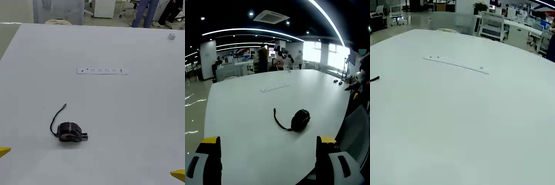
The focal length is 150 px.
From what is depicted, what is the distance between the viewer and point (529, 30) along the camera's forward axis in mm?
2815

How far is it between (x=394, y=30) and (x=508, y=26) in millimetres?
3481

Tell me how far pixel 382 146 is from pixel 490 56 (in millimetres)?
677

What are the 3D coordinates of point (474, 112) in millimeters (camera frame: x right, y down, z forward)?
(34, 53, 409)

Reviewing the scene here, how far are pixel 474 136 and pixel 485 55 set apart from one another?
1.827 feet

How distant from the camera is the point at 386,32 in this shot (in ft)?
13.624

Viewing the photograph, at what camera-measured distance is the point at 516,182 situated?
25.9 cm

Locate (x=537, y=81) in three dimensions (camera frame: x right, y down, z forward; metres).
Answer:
(0.350, -0.062, 0.654)

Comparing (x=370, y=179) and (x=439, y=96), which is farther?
(x=439, y=96)

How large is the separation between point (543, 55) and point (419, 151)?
130.91 inches

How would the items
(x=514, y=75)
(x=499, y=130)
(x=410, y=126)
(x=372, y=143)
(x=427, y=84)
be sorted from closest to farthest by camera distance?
(x=372, y=143) < (x=410, y=126) < (x=499, y=130) < (x=427, y=84) < (x=514, y=75)

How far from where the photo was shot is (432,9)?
5.771m

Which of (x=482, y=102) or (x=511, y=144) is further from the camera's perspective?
(x=482, y=102)

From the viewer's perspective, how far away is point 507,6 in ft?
17.222

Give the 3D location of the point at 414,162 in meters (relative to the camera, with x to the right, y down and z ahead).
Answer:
(-0.088, 0.134, 0.261)

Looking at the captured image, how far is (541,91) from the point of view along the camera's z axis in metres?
0.585

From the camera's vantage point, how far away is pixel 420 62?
2.065ft

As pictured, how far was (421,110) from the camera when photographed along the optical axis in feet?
1.267

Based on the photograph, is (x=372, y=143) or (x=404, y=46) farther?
(x=404, y=46)

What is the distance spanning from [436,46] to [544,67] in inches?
26.26

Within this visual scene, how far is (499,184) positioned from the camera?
0.825 feet

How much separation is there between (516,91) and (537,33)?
3.003 metres

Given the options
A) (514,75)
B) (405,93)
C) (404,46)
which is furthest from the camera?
(404,46)
